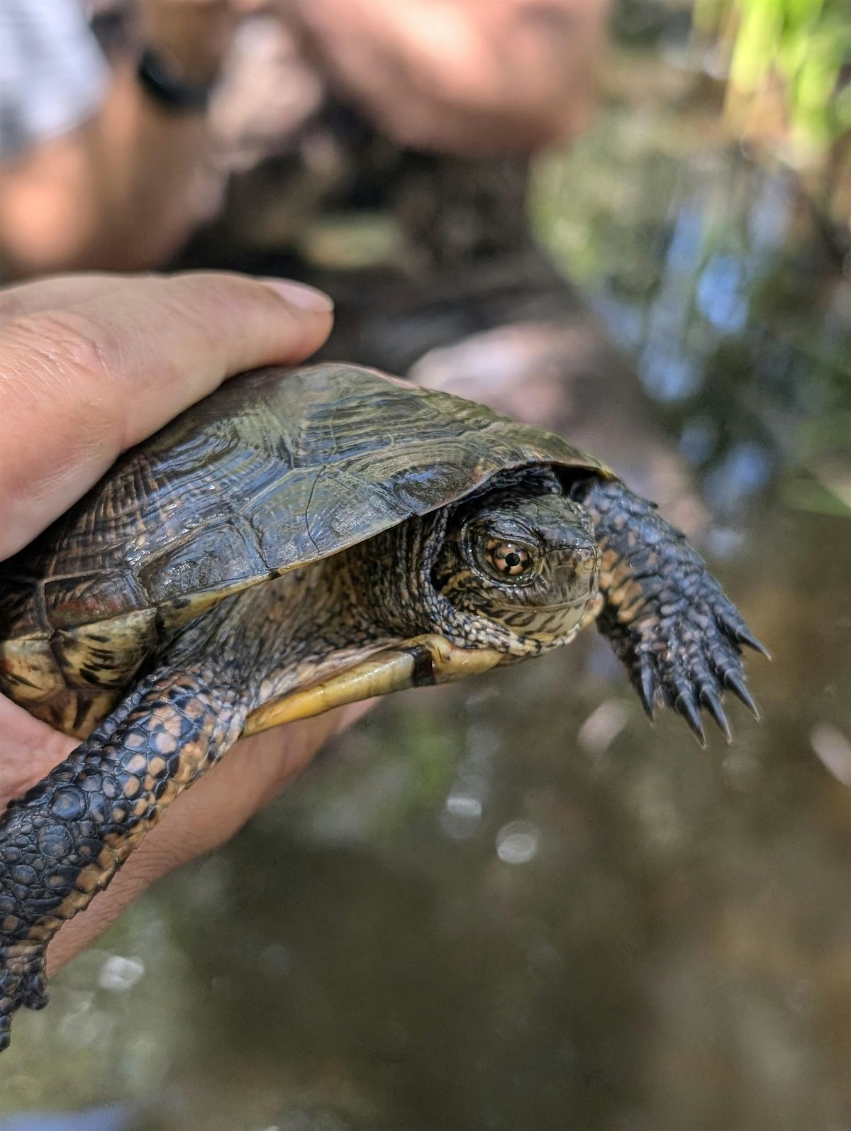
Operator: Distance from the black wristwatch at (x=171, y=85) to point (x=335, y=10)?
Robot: 8.6 cm
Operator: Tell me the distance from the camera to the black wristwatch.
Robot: 45.8 cm
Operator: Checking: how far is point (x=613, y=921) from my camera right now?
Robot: 35.6 cm
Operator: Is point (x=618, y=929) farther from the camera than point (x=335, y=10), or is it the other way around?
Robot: point (x=335, y=10)
